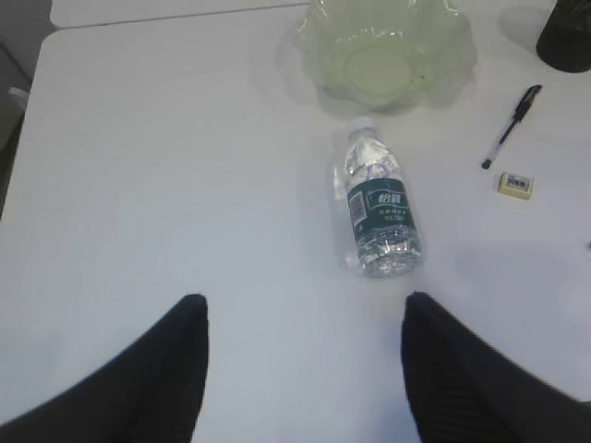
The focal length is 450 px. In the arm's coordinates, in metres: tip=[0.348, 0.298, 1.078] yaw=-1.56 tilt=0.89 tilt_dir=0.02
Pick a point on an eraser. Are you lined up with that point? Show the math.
Eraser: at (516, 183)
Spot straight below the gripper: (301, 425)
Offset right in the image: about 0.232 m
Offset up in the image: about 0.240 m
Image right, in the arm's axes = (cos(yaw), sin(yaw)) = (cos(-1.56), sin(-1.56)) = (0.011, -1.000)
Image up, in the arm's axes = (-sin(yaw), cos(yaw)) = (1.000, 0.011)
Move = offset right * image right + offset up * image up = 0.232 * (0.011, -1.000) + 0.240 * (1.000, 0.011) = (0.243, -0.229) m
Goal = tip + move = (0.348, 0.298) + (0.243, -0.229) = (0.591, 0.069) m
Distance to move = sqrt(0.243^2 + (-0.229)^2) = 0.334 m
Lined up (within 0.02 m)? 0.334 >= 0.02, so no
